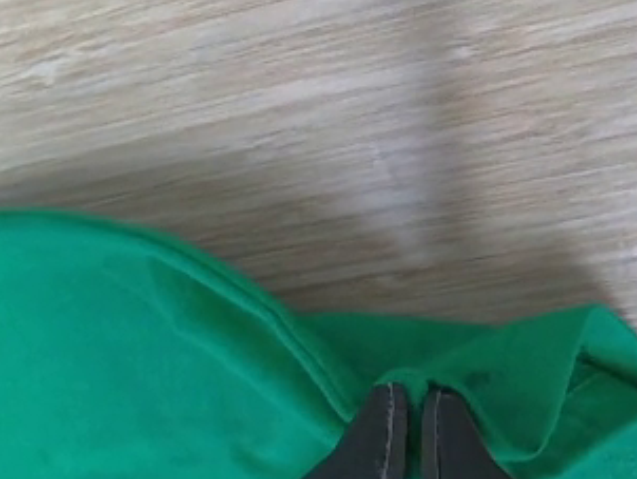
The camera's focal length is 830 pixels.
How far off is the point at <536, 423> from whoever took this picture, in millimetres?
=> Around 174 mm.
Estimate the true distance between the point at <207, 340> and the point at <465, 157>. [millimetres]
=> Around 82 mm.
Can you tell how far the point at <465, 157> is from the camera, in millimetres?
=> Around 193 mm.
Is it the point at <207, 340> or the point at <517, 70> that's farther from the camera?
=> The point at <207, 340>.
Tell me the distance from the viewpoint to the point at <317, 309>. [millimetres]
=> Around 214 mm.
